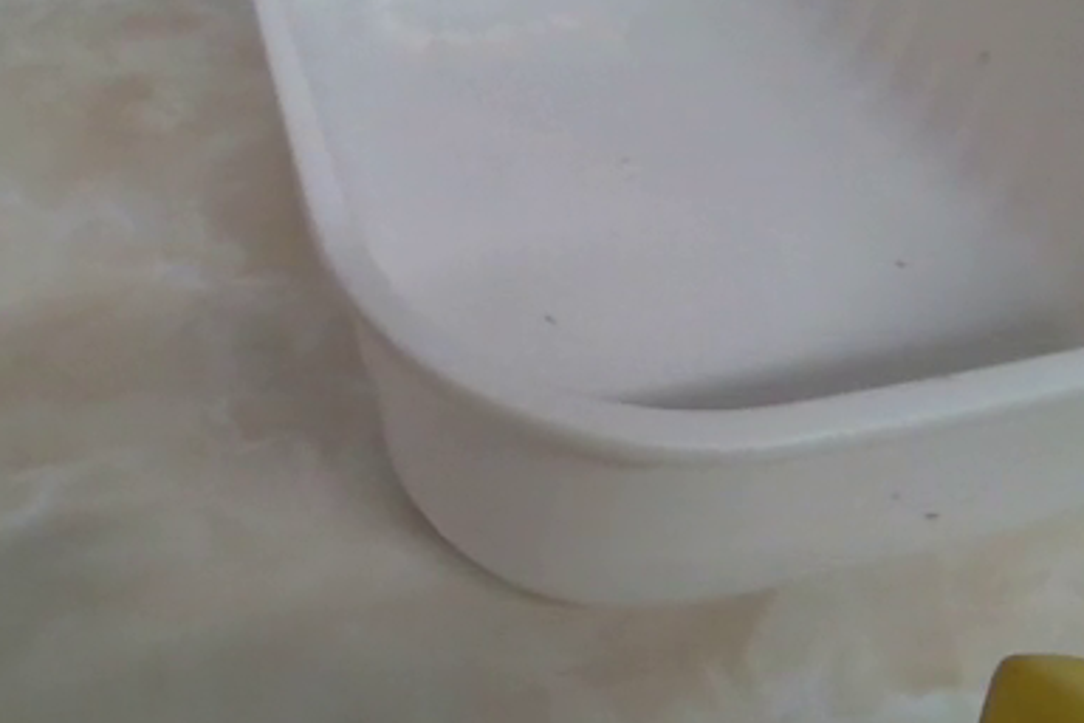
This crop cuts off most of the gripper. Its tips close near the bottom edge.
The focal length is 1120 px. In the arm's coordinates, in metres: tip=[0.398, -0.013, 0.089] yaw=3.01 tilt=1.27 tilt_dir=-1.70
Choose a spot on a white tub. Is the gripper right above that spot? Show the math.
White tub: at (797, 201)
Spot straight below the gripper: below the image
Error right in the image ≈ 0.083 m
Error up in the image ≈ 0.152 m
Image right, in the arm's axes = (cos(yaw), sin(yaw)) = (cos(3.01), sin(3.01)) = (-0.991, 0.131)
Image up, in the arm's axes = (-sin(yaw), cos(yaw)) = (-0.131, -0.991)
Move = error right * image right + error up * image up = 0.083 * (-0.991, 0.131) + 0.152 * (-0.131, -0.991) = (-0.102, -0.140) m
New position = tip + move = (0.398, -0.013) + (-0.102, -0.140) = (0.296, -0.153) m
Length of the move = sqrt((-0.102)^2 + (-0.140)^2) = 0.173 m
Lined up (within 0.02 m)? 0.173 >= 0.02, so no
